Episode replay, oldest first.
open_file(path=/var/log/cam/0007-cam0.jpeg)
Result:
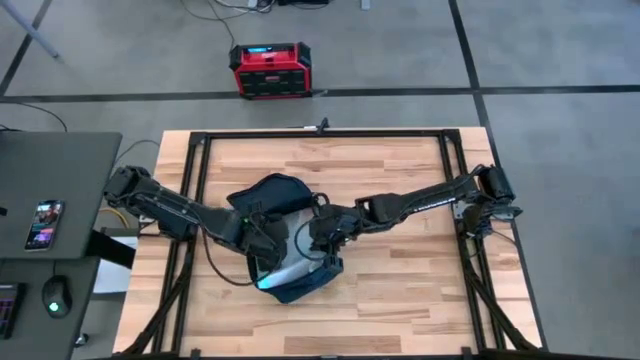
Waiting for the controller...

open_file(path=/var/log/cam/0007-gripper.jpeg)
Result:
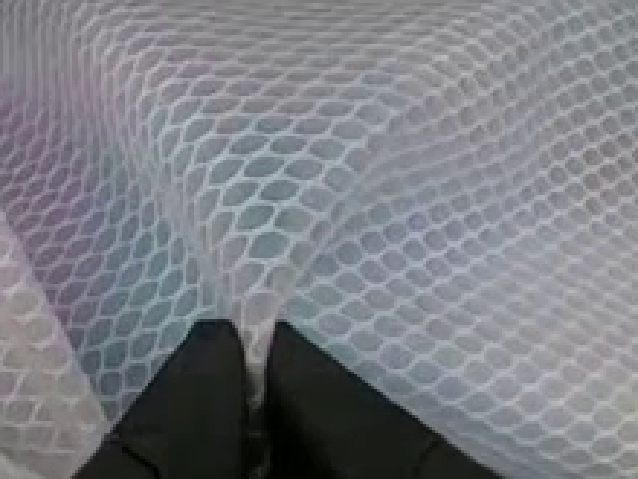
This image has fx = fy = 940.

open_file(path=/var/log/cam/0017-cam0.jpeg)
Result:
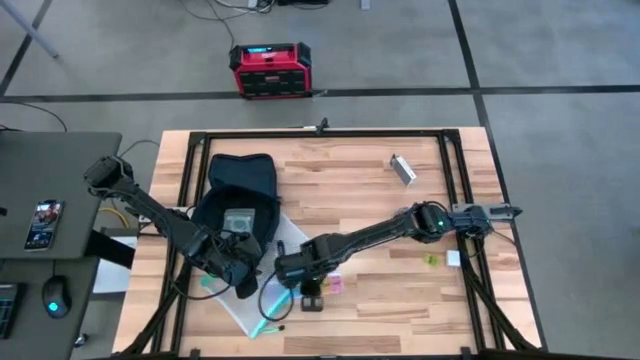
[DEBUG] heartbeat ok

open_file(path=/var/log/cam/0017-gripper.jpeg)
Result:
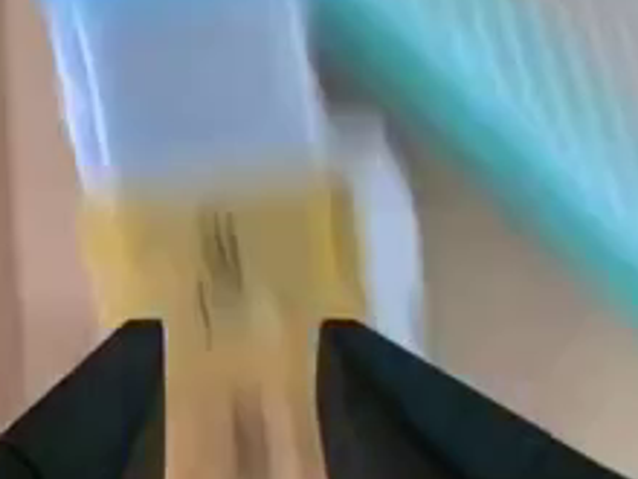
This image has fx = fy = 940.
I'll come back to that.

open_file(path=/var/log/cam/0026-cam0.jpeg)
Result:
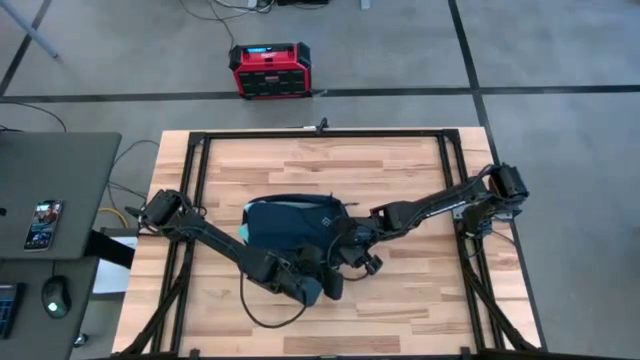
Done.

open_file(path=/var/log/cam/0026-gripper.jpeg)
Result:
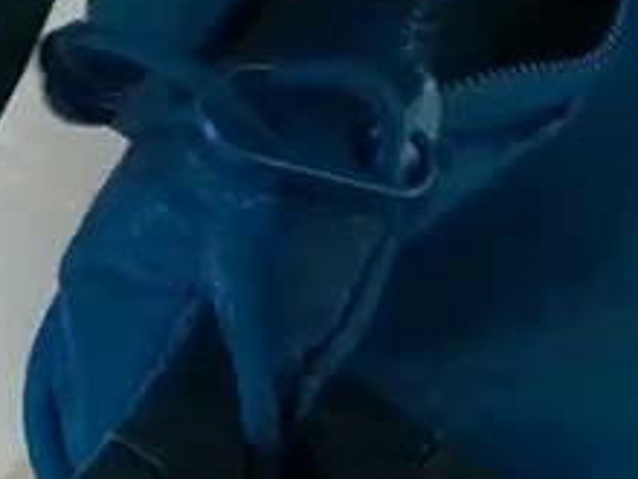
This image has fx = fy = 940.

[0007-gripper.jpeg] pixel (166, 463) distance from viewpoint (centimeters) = 6.9
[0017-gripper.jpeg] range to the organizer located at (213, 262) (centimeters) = 15.4
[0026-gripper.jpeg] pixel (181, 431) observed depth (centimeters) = 7.5
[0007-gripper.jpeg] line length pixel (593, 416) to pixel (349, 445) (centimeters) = 8.4
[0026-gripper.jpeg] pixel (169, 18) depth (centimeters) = 11.2
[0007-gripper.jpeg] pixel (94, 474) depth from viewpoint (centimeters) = 6.7
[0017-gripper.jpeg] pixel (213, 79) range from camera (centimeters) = 15.0
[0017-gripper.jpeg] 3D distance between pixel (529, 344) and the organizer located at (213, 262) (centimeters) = 6.4
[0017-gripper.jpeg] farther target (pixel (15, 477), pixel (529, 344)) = pixel (529, 344)
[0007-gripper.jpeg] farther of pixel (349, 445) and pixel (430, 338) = pixel (430, 338)
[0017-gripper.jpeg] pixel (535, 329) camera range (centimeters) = 18.2
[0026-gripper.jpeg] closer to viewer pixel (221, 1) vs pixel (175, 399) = pixel (175, 399)
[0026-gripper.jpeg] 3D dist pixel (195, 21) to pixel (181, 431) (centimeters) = 5.5
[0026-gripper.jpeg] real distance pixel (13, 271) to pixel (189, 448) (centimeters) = 11.7
